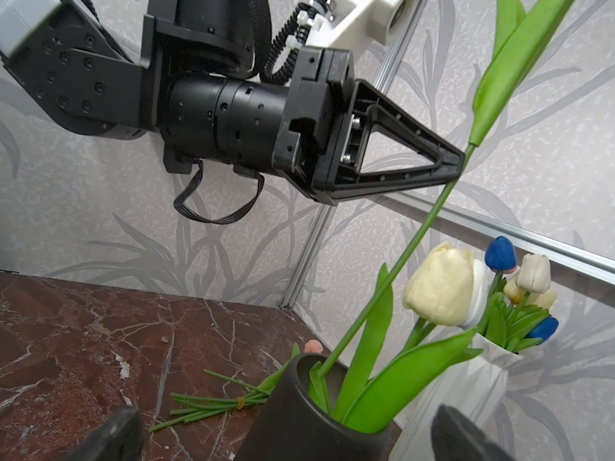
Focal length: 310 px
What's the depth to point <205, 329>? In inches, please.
Roughly 22.8 in from the viewpoint.

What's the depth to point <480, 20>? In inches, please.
Roughly 28.3 in from the viewpoint.

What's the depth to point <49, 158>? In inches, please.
Roughly 20.5 in from the viewpoint.

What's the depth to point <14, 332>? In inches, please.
Roughly 14.6 in from the viewpoint.

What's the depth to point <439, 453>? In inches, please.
Roughly 3.6 in from the viewpoint.

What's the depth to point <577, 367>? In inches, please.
Roughly 18.9 in from the viewpoint.

